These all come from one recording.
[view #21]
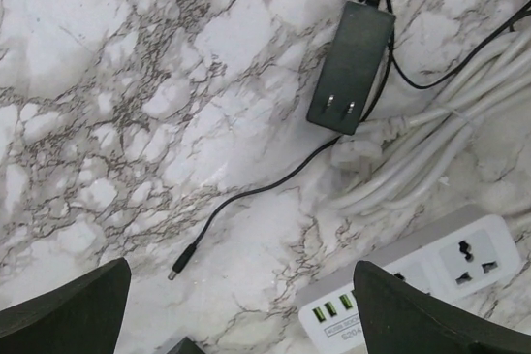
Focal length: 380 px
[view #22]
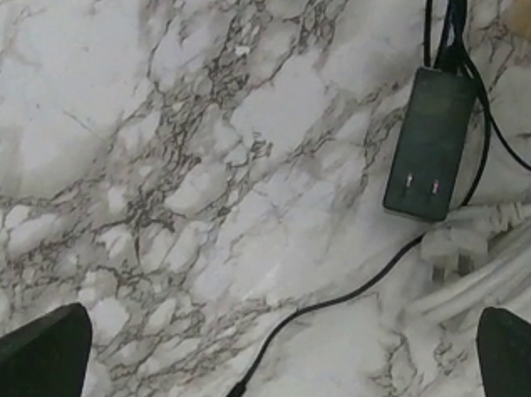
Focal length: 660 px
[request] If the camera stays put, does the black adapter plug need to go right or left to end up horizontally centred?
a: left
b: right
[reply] a: left
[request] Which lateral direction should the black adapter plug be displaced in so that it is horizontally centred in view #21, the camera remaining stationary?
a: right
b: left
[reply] b: left
